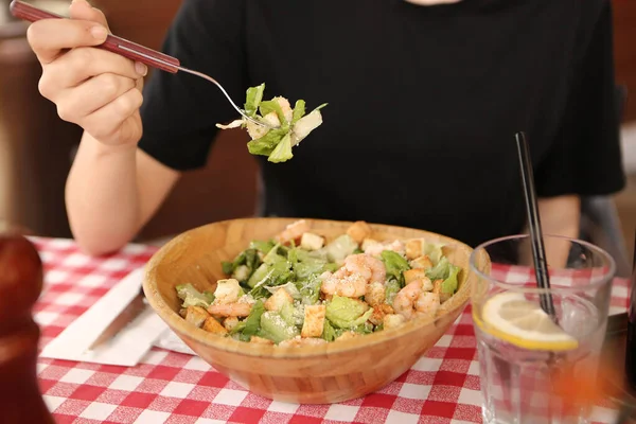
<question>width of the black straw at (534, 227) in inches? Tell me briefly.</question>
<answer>About 0.2 in, judging by the image.</answer>
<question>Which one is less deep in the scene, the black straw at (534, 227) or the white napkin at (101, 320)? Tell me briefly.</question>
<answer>Should be the black straw.</answer>
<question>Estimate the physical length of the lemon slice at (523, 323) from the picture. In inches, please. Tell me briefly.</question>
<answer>My estimate is 2.5 in.</answer>
